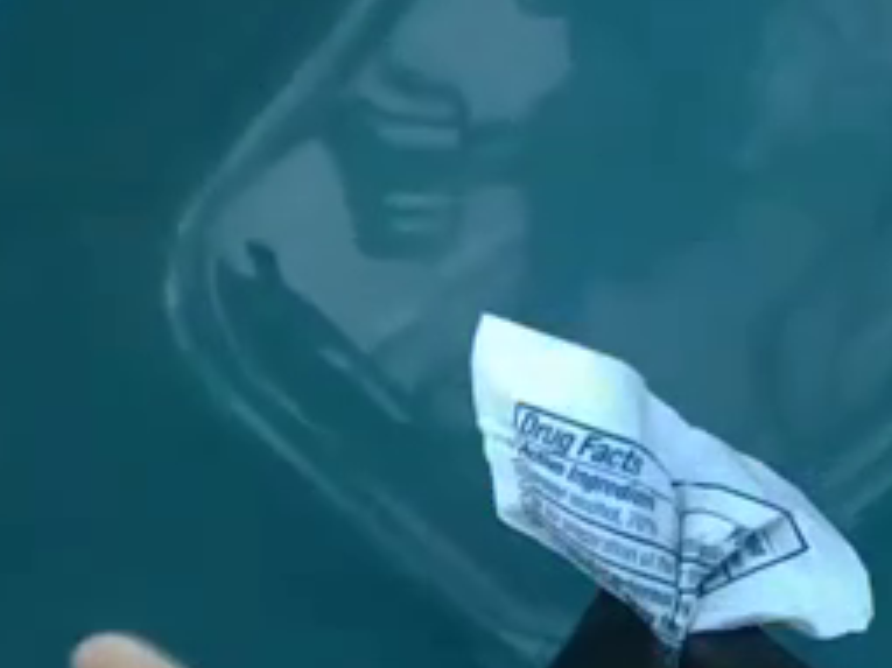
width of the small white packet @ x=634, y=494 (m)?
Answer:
0.017 m
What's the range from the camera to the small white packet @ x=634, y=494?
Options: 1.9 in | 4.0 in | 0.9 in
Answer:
4.0 in
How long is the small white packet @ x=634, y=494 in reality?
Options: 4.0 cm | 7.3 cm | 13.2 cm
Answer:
4.0 cm
